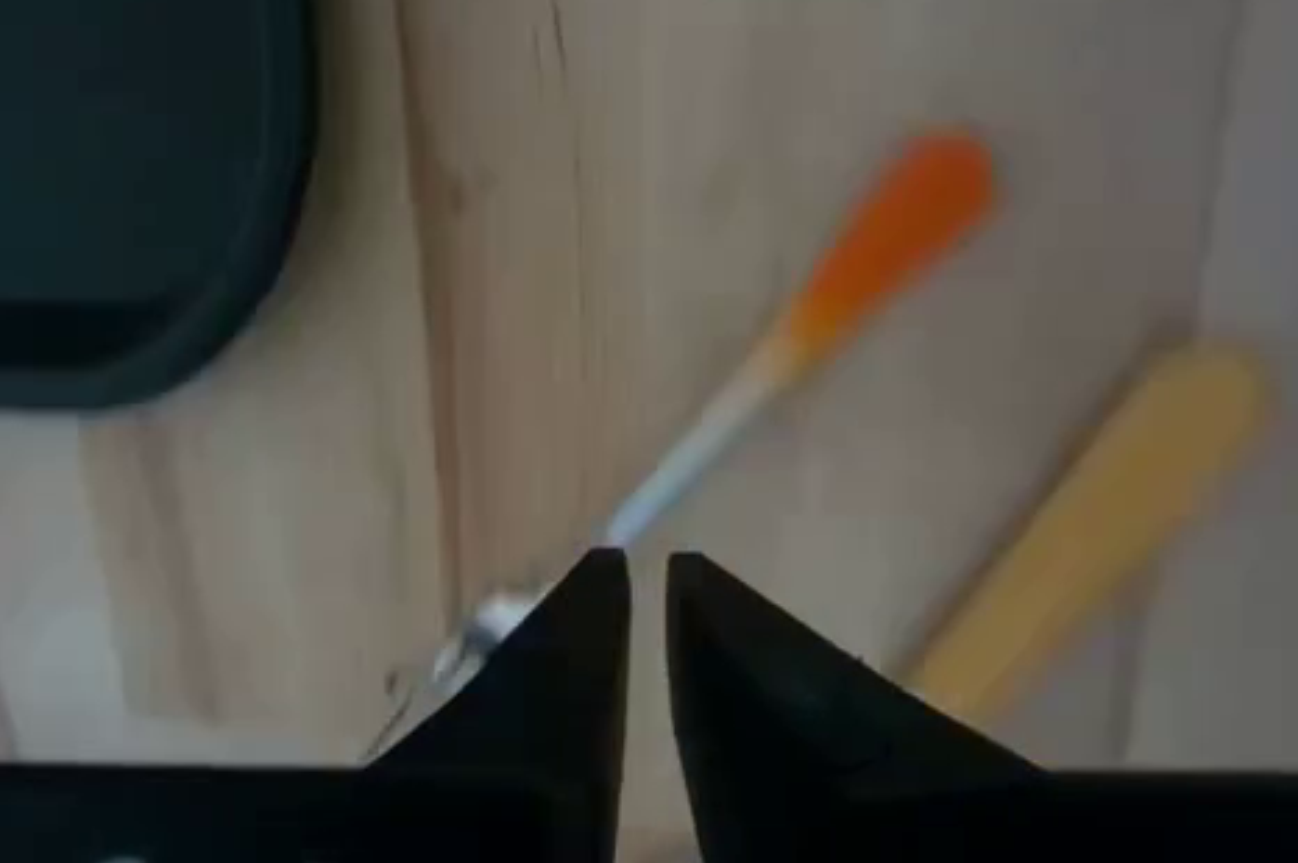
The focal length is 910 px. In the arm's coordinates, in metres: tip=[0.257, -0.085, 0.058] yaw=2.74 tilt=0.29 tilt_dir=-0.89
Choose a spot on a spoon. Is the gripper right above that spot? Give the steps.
Spoon: at (1098, 519)
Spot straight below the gripper: (719, 470)
Error right in the picture ≈ 0.067 m
Error up in the picture ≈ -0.003 m
Picture right, in the arm's axes = (cos(yaw), sin(yaw)) = (cos(2.74), sin(2.74)) = (-0.920, 0.391)
Picture up, in the arm's axes = (-sin(yaw), cos(yaw)) = (-0.391, -0.920)
Move = error right × picture right + error up × picture up = 0.067 × (-0.920, 0.391) + (-0.003) × (-0.391, -0.920) = (-0.060, 0.029) m
New position = tip + move = (0.257, -0.085) + (-0.060, 0.029) = (0.197, -0.056) m
Length of the move = √((-0.060)² + 0.029²) = 0.067 m
Lined up (within 0.02 m)? 0.067 ≥ 0.02, so no
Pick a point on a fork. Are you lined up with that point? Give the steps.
Fork: at (887, 229)
Spot straight below the gripper: (719, 470)
Error right in the picture ≈ 0.028 m
Error up in the picture ≈ 0.046 m
Picture right, in the arm's axes = (cos(yaw), sin(yaw)) = (cos(2.74), sin(2.74)) = (-0.920, 0.391)
Picture up, in the arm's axes = (-sin(yaw), cos(yaw)) = (-0.391, -0.920)
Move = error right × picture right + error up × picture up = 0.028 × (-0.920, 0.391) + 0.046 × (-0.391, -0.920) = (-0.044, -0.031) m
New position = tip + move = (0.257, -0.085) + (-0.044, -0.031) = (0.213, -0.116) m
Length of the move = √((-0.044)² + (-0.031)²) = 0.054 m
Lined up (within 0.02 m)? 0.054 ≥ 0.02, so no
